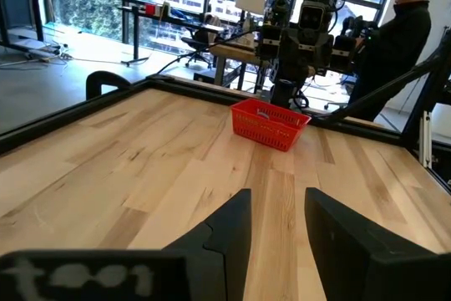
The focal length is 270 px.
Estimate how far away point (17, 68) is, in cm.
299.6
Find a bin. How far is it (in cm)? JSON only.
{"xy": [270, 125], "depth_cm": 53.2}
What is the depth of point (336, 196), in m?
0.438
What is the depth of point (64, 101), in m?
2.508
